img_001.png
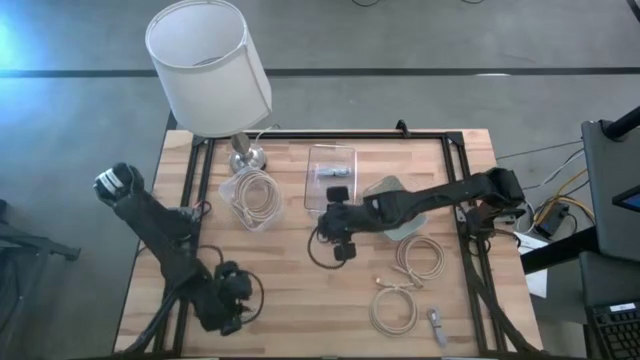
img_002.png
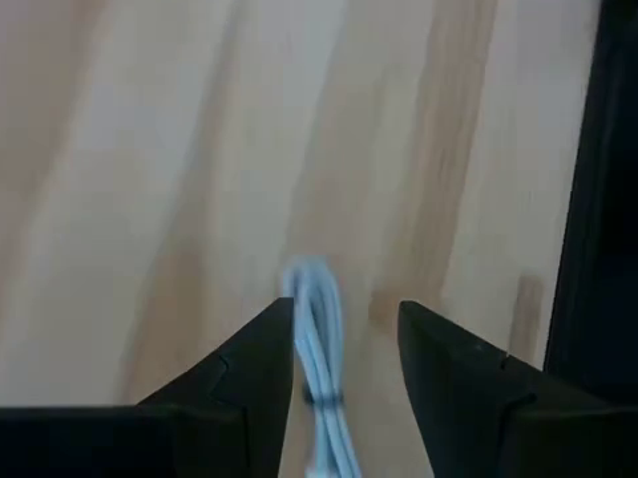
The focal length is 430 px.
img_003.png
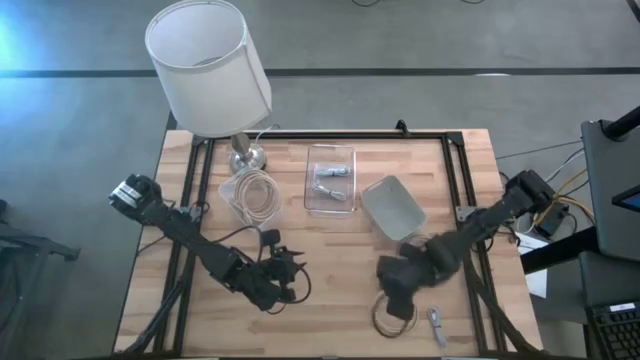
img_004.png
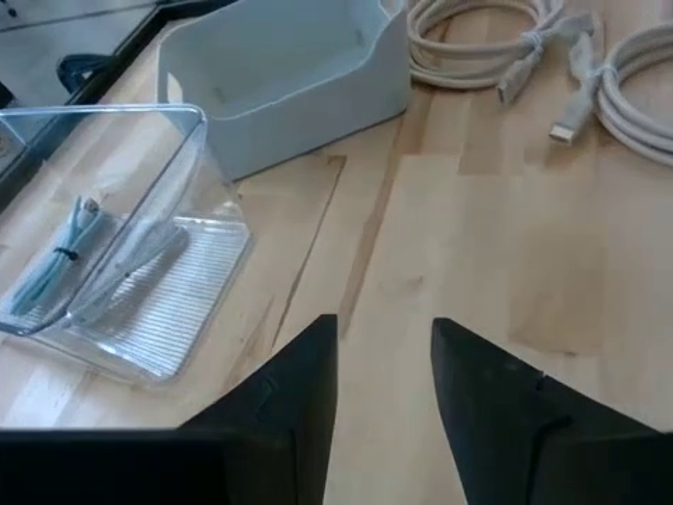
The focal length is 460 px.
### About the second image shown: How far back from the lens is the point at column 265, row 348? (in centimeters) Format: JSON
{"answer_cm": 7.7}

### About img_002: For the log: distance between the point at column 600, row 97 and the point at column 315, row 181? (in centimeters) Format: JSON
{"answer_cm": 17.2}

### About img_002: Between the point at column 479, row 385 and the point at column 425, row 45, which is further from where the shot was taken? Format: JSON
{"answer": "point at column 425, row 45"}

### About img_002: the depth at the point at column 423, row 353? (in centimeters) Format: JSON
{"answer_cm": 8.9}

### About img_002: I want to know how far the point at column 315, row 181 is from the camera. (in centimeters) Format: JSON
{"answer_cm": 19.1}

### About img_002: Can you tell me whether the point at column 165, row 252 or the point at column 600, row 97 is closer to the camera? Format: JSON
{"answer": "point at column 165, row 252"}

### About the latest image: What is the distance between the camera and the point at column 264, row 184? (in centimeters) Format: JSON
{"answer_cm": 37.3}

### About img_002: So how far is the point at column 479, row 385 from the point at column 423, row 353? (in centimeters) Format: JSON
{"answer_cm": 2.3}

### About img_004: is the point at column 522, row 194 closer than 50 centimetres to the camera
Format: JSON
{"answer": true}

